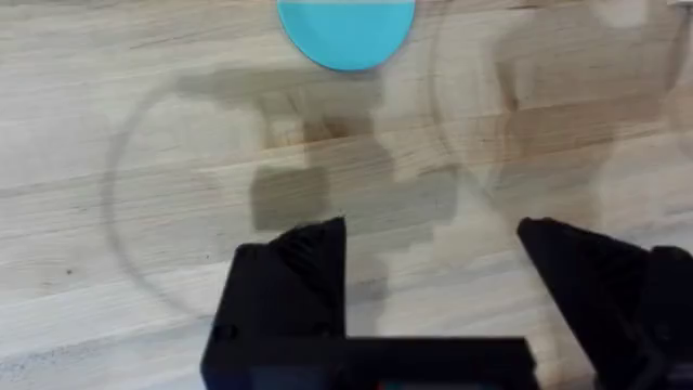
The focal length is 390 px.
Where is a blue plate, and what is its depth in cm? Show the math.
Pixel: (348, 33)
Endpoints: (288, 35), (405, 35)
Apparent span = 405 - 288 = 117 px
Real span ≈ 9.8 cm
Depth = focal length × real span / apparent span = 390 × 9.8 / 117 = 32.7 cm
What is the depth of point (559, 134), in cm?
38.5
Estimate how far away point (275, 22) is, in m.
0.32
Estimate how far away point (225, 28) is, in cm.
31.6
